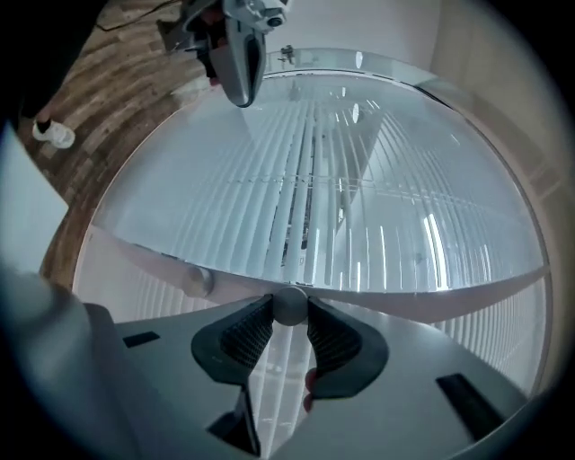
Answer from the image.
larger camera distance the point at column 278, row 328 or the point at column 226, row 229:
the point at column 226, row 229
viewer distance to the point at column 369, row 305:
10 centimeters
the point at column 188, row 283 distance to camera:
12 centimeters
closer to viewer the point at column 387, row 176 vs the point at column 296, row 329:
the point at column 296, row 329
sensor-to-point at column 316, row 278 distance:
13 centimeters
